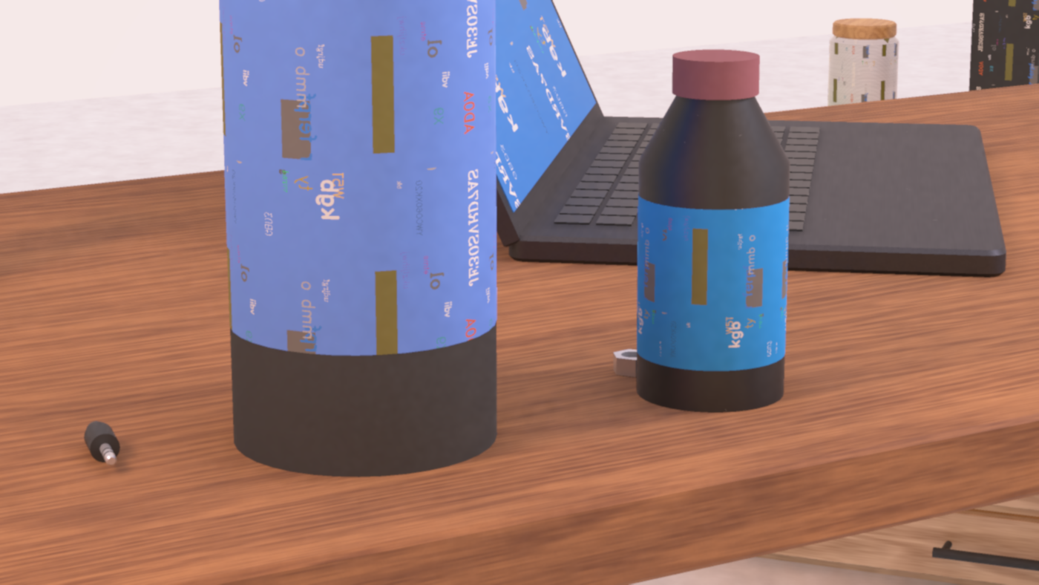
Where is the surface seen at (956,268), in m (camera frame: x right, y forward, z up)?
(0.187, 0.995, 0.010)

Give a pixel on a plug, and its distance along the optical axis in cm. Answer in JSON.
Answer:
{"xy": [102, 442], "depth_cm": 75.1}

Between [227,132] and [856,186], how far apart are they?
464 mm

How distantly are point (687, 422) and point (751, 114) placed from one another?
0.352 ft

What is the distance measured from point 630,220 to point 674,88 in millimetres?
250

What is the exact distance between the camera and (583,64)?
20.137 ft

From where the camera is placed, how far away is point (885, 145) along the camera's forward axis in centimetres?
123.2

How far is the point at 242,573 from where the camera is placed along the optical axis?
65.8 centimetres

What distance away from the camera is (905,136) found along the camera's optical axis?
4.133ft

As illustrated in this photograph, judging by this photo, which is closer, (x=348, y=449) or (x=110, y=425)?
(x=348, y=449)

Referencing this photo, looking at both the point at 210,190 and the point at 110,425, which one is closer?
the point at 110,425

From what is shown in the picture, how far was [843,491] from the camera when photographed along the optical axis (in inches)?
30.06

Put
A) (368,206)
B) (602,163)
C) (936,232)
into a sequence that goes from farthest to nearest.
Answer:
(602,163) > (936,232) > (368,206)

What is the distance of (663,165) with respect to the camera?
0.793m

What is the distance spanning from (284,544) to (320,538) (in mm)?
11

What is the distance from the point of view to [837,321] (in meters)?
0.925

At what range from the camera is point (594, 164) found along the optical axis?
117.8 centimetres

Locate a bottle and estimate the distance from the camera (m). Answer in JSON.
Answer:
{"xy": [712, 243], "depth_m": 0.790}

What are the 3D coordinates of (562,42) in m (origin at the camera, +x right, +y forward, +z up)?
(0.024, 1.290, 0.138)
